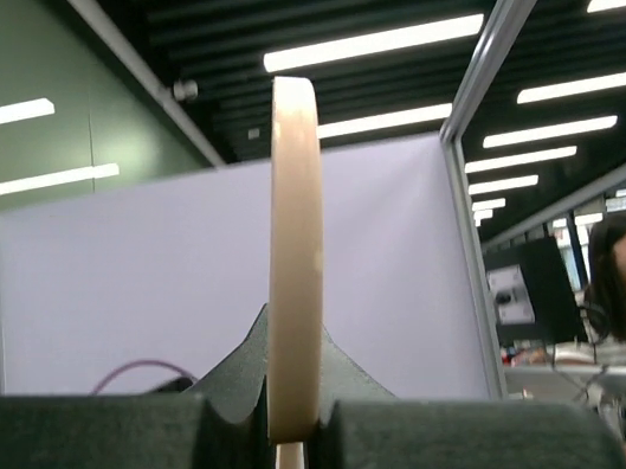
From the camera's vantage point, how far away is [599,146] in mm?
4642

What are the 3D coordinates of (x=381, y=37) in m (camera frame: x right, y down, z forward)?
(0.366, -1.051, 2.522)

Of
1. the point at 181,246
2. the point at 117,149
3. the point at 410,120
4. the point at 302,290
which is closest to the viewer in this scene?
the point at 302,290

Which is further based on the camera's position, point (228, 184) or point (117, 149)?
point (117, 149)

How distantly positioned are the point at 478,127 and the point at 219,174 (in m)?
3.448

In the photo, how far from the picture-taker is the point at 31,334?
0.975 meters

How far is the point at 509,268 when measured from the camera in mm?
974

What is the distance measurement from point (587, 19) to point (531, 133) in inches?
56.82

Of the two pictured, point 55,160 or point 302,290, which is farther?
point 55,160

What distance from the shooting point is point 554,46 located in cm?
293.0

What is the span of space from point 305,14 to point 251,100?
760mm

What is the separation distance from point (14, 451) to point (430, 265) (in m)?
0.915

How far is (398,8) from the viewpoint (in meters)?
2.390

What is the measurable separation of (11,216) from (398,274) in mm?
873

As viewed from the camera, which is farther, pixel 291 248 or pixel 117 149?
pixel 117 149

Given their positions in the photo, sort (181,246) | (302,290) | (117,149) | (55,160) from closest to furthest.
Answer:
(302,290) < (181,246) < (55,160) < (117,149)

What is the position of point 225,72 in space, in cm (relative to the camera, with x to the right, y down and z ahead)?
(-49.5, -91.0, 262.8)

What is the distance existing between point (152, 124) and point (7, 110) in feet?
3.390

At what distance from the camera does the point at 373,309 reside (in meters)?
0.902

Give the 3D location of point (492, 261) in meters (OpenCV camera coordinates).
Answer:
(0.392, 0.059, 1.014)

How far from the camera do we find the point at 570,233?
456.5cm

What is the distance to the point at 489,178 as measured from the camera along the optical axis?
15.096ft

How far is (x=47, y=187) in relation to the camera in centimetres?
170.4
